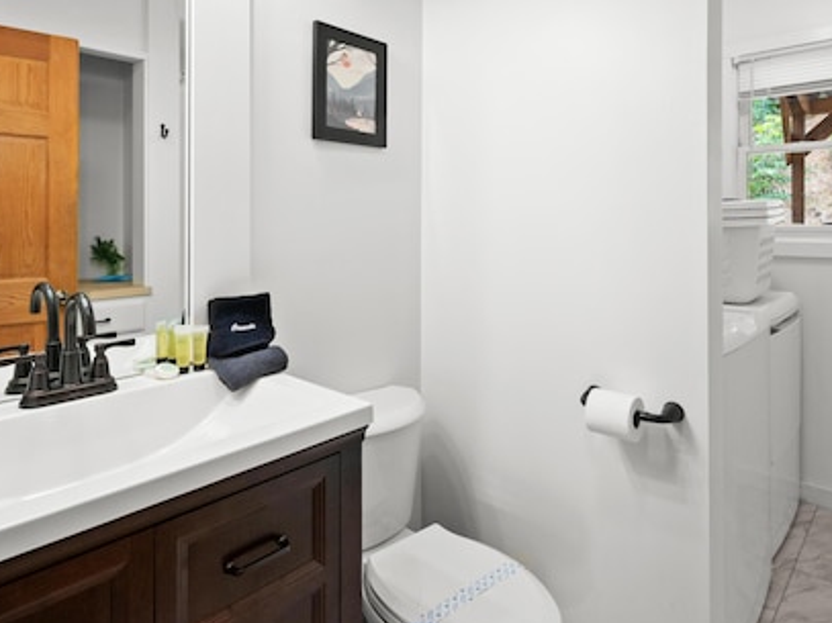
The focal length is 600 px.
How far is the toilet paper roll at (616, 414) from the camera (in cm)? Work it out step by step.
Endpoints: (584, 396), (642, 409)
Actual span: about 14.9 cm
Span in the image = sqrt((642 - 584)^2 + (409 - 396)^2) = 59 px
Distance from the camera = focal length * actual span / span in the image = 600 * 14.9 / 59 = 151.5 cm
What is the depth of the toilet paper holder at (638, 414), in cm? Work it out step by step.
Endpoints: (579, 399), (684, 421)
Actual span: about 26.2 cm
Span in the image = sqrt((684 - 579)^2 + (421 - 399)^2) = 107 px
Distance from the camera = focal length * actual span / span in the image = 600 * 26.2 / 107 = 146.9 cm
